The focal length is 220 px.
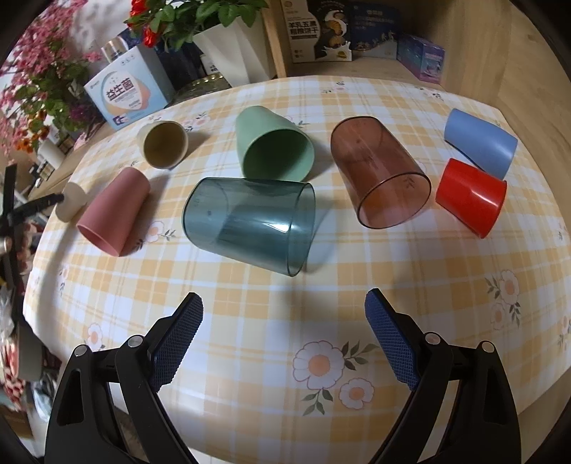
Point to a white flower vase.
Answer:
(232, 46)

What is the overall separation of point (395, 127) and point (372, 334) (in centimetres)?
26.9

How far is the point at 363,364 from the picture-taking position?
13.7 centimetres

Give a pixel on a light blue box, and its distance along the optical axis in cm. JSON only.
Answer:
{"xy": [127, 94], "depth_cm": 43.8}

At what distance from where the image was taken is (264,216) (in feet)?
0.455

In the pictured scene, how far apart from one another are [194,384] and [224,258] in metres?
0.121

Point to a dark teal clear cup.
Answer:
(249, 226)

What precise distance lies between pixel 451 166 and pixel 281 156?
0.179 meters

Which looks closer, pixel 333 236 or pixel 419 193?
pixel 419 193

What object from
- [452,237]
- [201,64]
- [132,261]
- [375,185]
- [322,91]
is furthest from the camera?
[201,64]

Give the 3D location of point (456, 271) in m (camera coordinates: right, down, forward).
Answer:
(0.159, 0.031, 0.153)

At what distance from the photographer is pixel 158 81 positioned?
17.23 inches

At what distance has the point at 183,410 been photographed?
0.441 feet

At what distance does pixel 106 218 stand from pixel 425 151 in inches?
15.46

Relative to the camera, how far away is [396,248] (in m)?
0.175

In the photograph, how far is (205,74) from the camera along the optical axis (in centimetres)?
56.8

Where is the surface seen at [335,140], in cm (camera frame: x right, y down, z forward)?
(5.1, -9.1, 18.9)

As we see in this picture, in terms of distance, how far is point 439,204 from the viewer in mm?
187

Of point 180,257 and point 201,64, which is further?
point 201,64

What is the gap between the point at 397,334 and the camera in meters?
0.074
